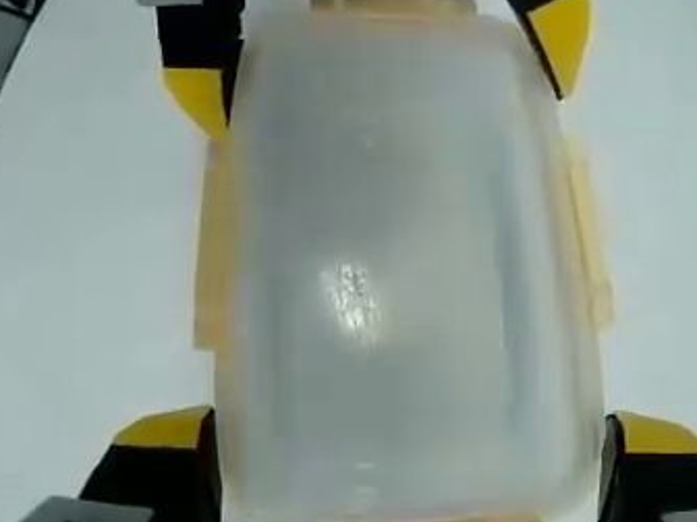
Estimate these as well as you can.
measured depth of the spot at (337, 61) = 154 millimetres
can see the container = YES
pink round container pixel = not in view
